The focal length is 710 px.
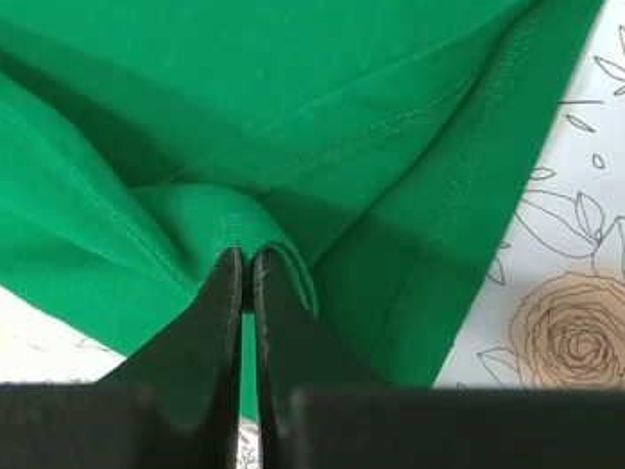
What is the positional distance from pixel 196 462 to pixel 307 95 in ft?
0.566

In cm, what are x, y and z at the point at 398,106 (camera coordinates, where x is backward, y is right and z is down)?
(-18.8, 2.3, -3.4)

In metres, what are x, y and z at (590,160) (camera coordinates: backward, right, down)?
(-0.184, 0.070, -0.019)

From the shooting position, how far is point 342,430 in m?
0.034

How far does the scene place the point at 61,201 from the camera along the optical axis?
0.702ft

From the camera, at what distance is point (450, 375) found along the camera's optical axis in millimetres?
208

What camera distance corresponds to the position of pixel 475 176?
0.635 ft

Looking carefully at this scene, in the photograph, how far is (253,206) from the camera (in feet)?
0.637

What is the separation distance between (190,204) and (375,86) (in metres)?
0.061

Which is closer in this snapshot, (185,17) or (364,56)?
(364,56)

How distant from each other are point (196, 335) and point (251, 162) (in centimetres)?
12.7

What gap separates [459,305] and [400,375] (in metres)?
0.028

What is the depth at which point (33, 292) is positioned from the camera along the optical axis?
0.251 meters

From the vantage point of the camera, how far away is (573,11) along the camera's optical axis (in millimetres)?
177

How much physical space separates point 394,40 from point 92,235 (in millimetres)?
106

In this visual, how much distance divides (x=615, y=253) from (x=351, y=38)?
0.091m

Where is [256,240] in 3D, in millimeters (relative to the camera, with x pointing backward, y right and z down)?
(-180, -14, 1)

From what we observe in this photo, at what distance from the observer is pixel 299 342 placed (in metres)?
0.095

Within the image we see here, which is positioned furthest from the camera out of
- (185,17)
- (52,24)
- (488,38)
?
(52,24)

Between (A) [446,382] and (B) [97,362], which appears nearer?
(A) [446,382]

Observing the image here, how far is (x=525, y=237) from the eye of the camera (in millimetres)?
193

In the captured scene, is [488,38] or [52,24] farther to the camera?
[52,24]

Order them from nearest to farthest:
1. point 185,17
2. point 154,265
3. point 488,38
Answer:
point 488,38 < point 154,265 < point 185,17
